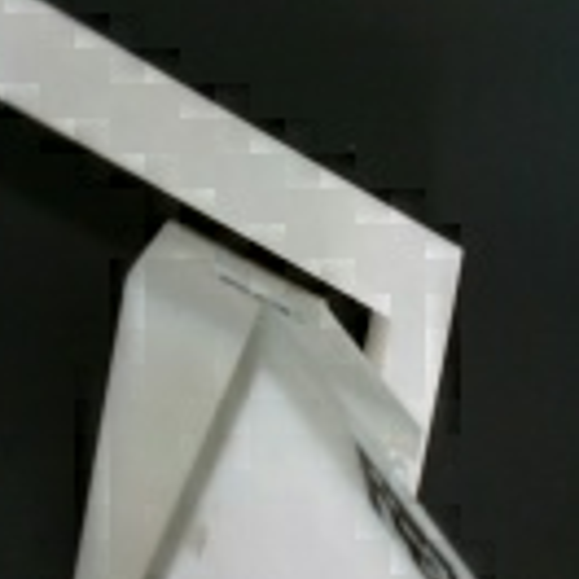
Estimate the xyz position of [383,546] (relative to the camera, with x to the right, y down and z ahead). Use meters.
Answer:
(0.012, 0.018, 0.085)

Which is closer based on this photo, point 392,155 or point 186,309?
point 186,309

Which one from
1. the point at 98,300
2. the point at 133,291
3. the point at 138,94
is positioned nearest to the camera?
the point at 133,291

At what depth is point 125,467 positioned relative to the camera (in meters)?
0.124

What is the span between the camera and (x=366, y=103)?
0.260 metres

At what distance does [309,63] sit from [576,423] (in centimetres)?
13.4

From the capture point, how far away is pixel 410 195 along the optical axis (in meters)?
0.264

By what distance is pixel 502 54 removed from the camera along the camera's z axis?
265mm

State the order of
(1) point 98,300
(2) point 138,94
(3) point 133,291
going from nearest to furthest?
(3) point 133,291
(2) point 138,94
(1) point 98,300

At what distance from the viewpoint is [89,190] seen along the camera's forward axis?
251 millimetres

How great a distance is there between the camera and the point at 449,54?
0.862 feet

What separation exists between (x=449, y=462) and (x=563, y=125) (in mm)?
85

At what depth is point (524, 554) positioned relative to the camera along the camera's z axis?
27.7cm

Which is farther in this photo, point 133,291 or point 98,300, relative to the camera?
point 98,300

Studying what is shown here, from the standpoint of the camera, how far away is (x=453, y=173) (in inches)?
10.44

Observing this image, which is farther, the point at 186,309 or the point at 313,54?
the point at 313,54

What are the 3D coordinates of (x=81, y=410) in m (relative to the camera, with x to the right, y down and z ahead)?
(-0.077, 0.025, 0.255)

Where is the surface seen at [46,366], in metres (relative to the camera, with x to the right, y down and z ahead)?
(-0.089, 0.016, 0.253)

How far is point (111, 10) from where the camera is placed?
24.9cm

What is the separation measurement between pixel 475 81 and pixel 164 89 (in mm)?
118

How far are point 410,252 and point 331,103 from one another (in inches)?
1.81

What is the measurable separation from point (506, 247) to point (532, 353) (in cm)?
2.6

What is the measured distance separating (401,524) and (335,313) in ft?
0.535
